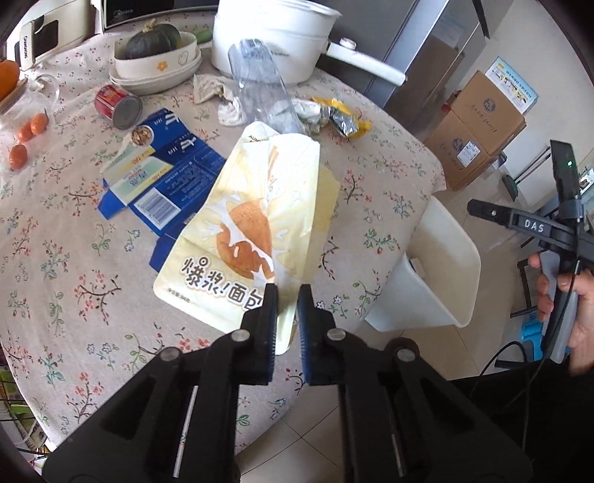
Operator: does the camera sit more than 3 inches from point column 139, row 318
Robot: Yes.
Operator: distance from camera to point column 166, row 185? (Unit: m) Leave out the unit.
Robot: 0.217
